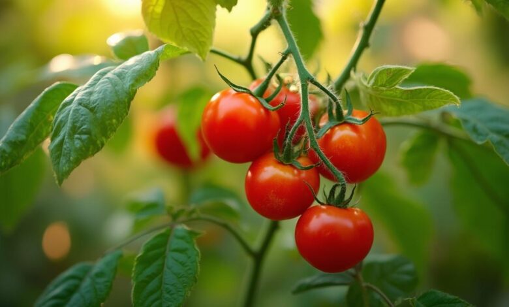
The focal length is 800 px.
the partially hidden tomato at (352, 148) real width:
3.4 centimeters
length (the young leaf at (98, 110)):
6.8 centimeters
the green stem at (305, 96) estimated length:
8.4 centimeters
